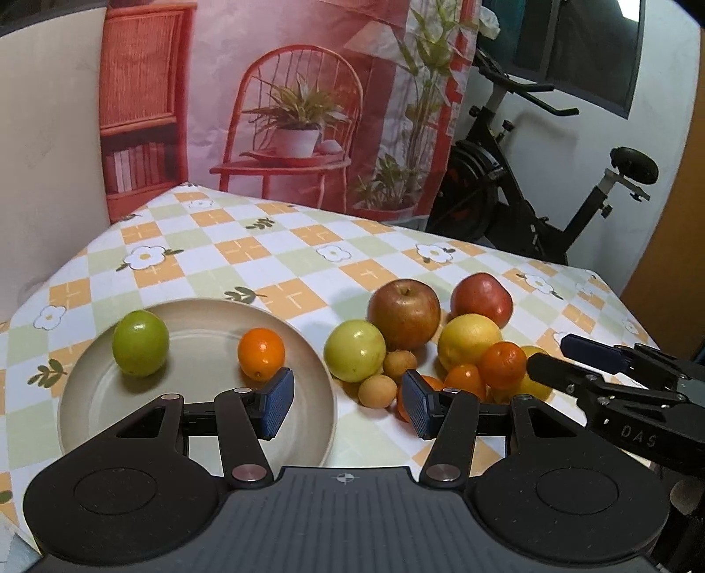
how far away is the beige plate at 110,414 from the camera in this shot
[cm]
=> 17.9
how far away is the brown-red apple at 404,307 from the camera in this shot
[cm]
=> 26.2
how far away is the yellow-green apple at 355,351 from the camera in this shot
[cm]
=> 23.6
how far away is the exercise bike at 523,225 from the camera in this shot
[cm]
=> 112.3
how far away is the green fruit at 140,343 from the camera in this shot
[cm]
=> 19.6
how far away is the lemon at 469,342 from the camera in this shot
[cm]
=> 25.2
Tell me the distance from the camera to the printed backdrop at 309,88. [cm]
=> 76.8
